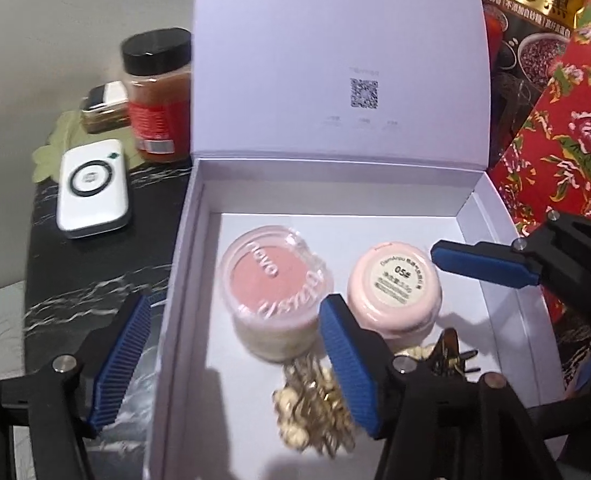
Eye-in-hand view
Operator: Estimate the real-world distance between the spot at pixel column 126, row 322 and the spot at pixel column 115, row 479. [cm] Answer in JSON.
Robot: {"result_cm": 13.2}
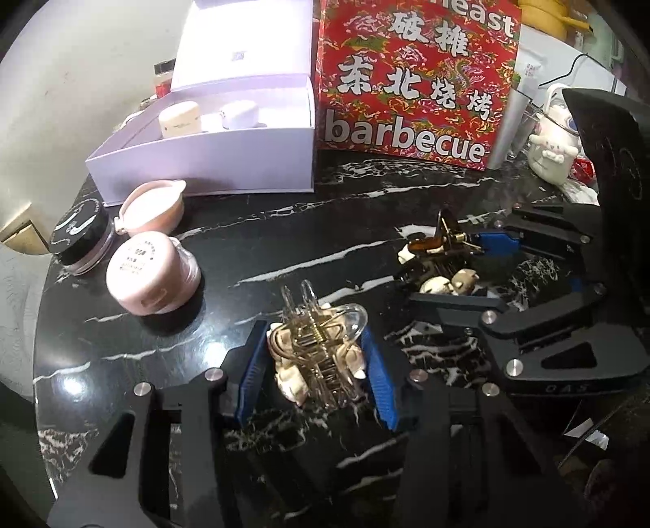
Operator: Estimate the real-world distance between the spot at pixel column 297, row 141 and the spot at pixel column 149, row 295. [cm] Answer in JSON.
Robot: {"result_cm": 14.1}
